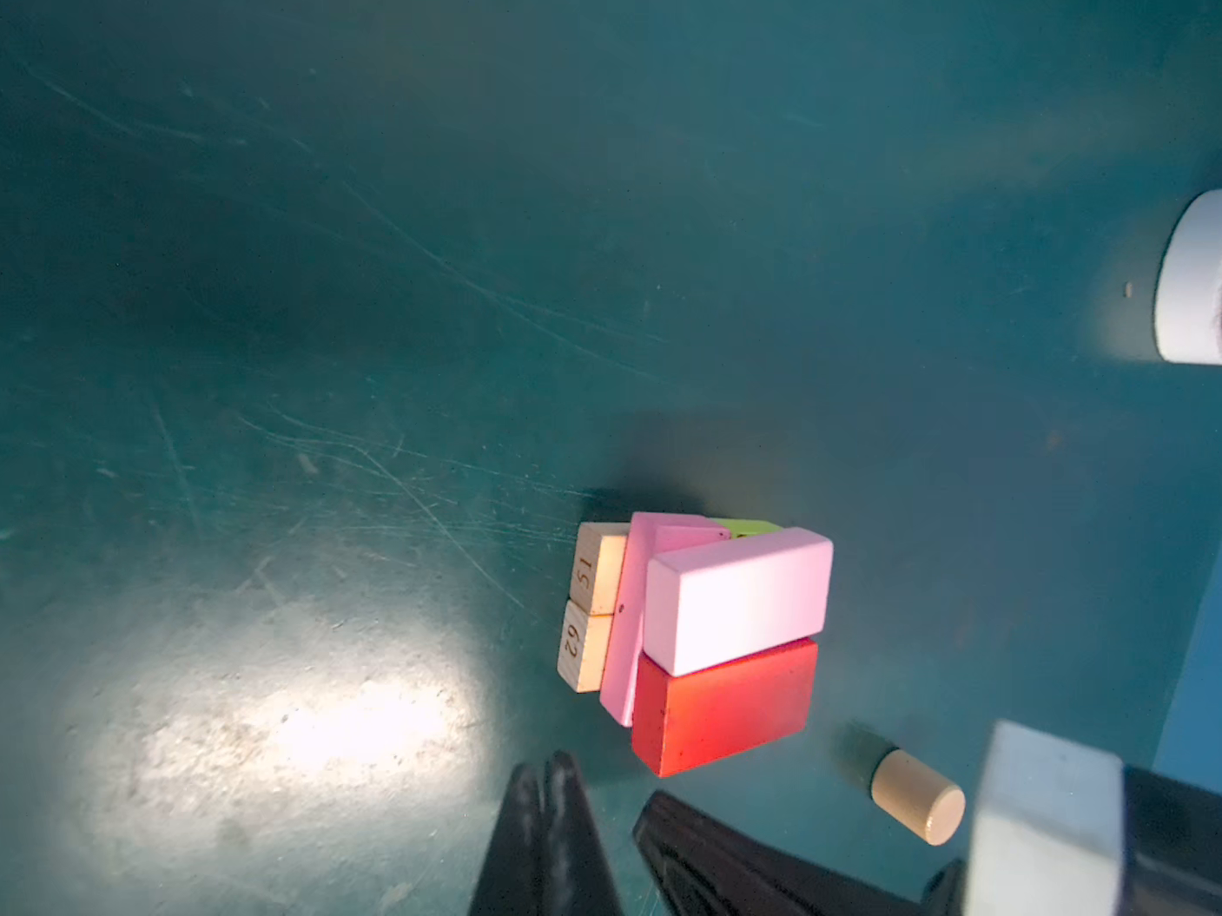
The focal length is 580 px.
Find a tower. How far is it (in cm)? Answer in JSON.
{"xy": [699, 631], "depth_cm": 16.1}
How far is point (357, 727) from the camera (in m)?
0.17
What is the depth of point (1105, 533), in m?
0.36
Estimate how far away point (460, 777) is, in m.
0.19
